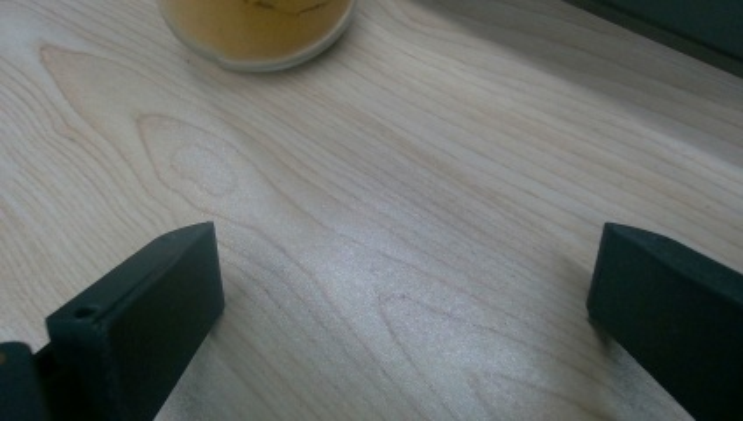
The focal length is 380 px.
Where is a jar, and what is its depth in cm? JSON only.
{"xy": [258, 35], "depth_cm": 10.8}
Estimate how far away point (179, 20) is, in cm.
10.9
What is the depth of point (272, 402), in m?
0.083
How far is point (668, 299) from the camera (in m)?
0.065
